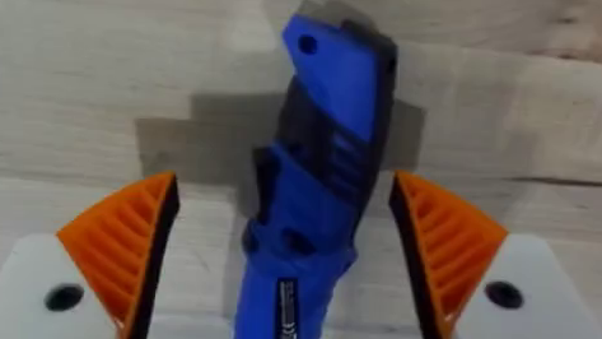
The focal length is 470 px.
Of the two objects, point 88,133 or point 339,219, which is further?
point 88,133

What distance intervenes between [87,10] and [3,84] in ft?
0.19

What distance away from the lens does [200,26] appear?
19.7 cm

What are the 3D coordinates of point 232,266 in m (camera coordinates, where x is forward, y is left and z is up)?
(0.265, 0.040, -0.056)

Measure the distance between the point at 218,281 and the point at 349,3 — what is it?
0.553 feet

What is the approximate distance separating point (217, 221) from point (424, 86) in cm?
12.5

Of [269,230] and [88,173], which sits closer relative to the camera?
[269,230]

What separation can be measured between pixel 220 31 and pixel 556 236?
20.6 cm

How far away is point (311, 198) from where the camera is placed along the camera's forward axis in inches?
7.54

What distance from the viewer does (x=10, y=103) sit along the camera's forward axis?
21.2 cm

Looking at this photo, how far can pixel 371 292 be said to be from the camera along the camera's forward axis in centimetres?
27.7

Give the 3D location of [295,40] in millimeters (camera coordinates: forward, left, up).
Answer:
(175, 2, 48)

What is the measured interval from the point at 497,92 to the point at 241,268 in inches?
6.34

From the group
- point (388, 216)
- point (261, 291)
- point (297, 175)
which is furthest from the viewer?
point (388, 216)

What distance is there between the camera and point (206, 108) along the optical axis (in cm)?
21.6

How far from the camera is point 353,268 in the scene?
0.27m

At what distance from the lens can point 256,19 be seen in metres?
0.20

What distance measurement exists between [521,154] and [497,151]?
0.041 ft

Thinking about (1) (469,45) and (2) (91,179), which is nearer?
(1) (469,45)

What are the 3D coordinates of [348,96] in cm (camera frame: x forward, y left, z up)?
(17.9, -1.8, 2.8)

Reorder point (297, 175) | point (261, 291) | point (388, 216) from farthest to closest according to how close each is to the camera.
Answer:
point (388, 216)
point (261, 291)
point (297, 175)

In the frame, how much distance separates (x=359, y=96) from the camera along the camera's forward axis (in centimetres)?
17.8

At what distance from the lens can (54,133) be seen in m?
0.22
